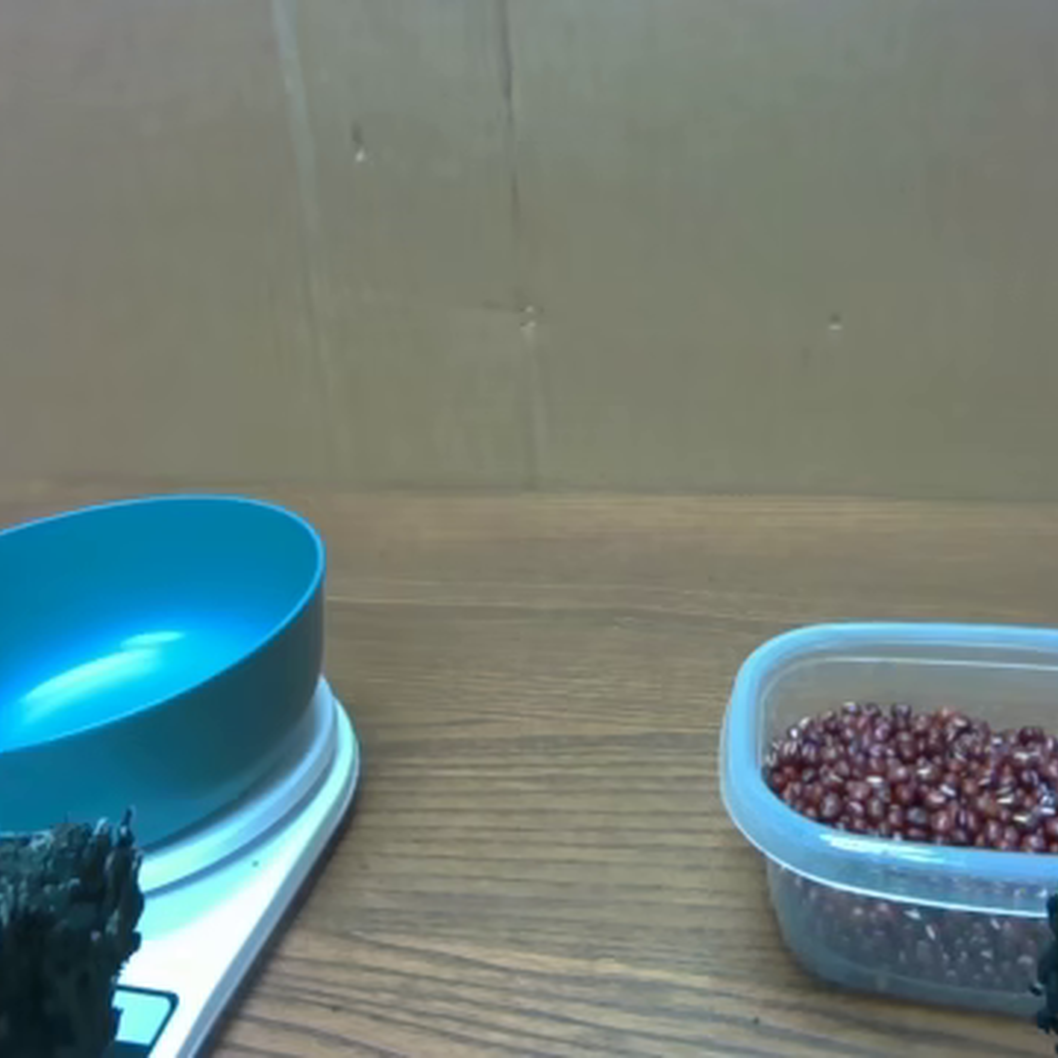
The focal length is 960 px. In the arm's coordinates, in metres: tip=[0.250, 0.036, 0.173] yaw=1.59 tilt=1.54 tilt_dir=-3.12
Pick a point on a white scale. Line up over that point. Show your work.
White scale: pixel (218, 880)
Spot straight below the gripper: below the picture
Gap right in the picture: about -0.137 m
Gap up in the picture: about 0.160 m
Picture right, in the arm's axes = (cos(yaw), sin(yaw)) = (cos(1.59), sin(1.59)) = (-0.019, 1.000)
Picture up, in the arm's axes = (-sin(yaw), cos(yaw)) = (-1.000, -0.019)
Move = gap right * picture right + gap up * picture up = -0.137 * (-0.019, 1.000) + 0.160 * (-1.000, -0.019) = (-0.157, -0.140) m
Target = tip + move = (0.250, 0.036) + (-0.157, -0.140) = (0.093, -0.104) m
Length of the move = sqrt((-0.157)^2 + (-0.140)^2) = 0.210 m
Lined up before moving (within 0.02 m)? 0.210 >= 0.02, so no
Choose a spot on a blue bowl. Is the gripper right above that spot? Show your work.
Blue bowl: pixel (63, 680)
Spot straight below the gripper: below the picture
Gap right in the picture: about -0.227 m
Gap up in the picture: about 0.245 m
Picture right, in the arm's axes = (cos(yaw), sin(yaw)) = (cos(1.59), sin(1.59)) = (-0.019, 1.000)
Picture up, in the arm's axes = (-sin(yaw), cos(yaw)) = (-1.000, -0.019)
Move = gap right * picture right + gap up * picture up = -0.227 * (-0.019, 1.000) + 0.245 * (-1.000, -0.019) = (-0.241, -0.232) m
Target = tip + move = (0.250, 0.036) + (-0.241, -0.232) = (0.009, -0.196) m
Length of the move = sqrt((-0.241)^2 + (-0.232)^2) = 0.335 m
Lined up (within 0.02 m)? 0.335 >= 0.02, so no
